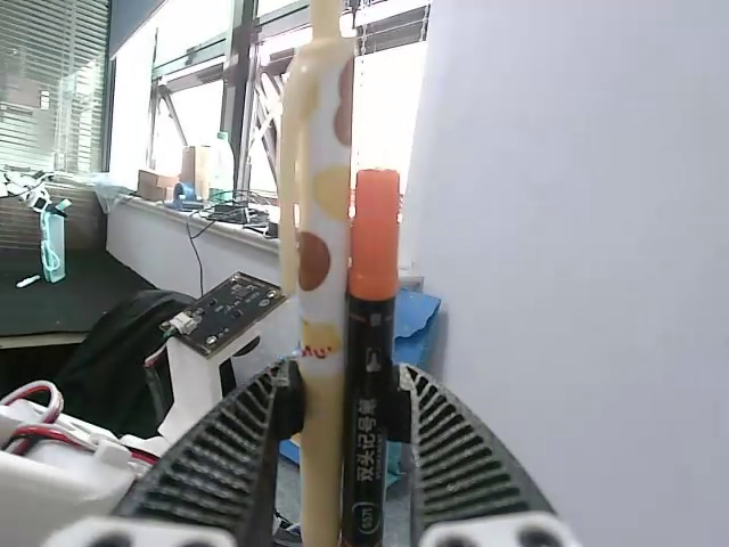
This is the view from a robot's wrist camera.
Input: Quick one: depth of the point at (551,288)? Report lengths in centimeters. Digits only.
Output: 56.5
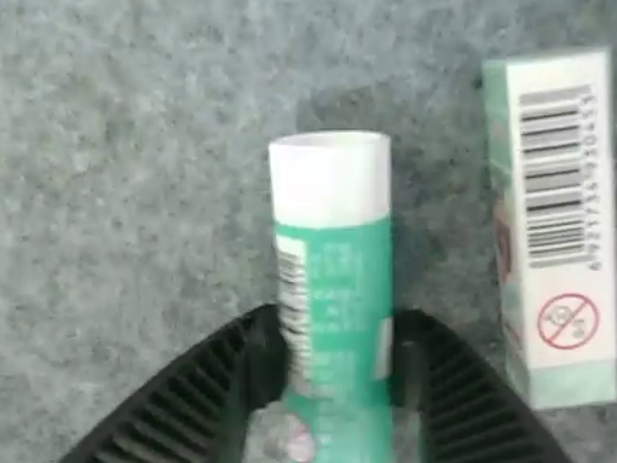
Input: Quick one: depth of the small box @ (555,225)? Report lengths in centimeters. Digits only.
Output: 10.1
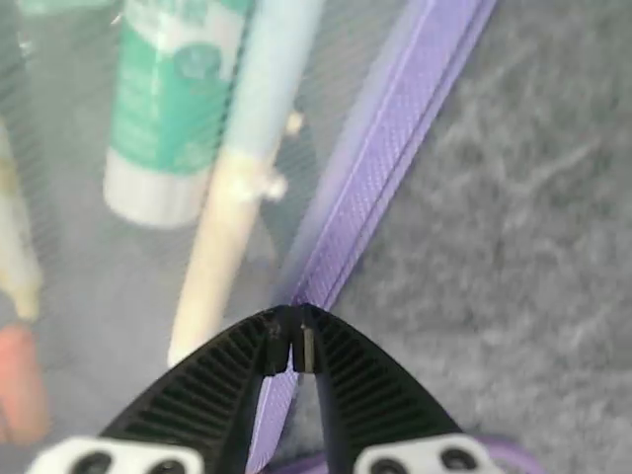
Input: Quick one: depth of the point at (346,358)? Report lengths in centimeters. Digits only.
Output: 10.2
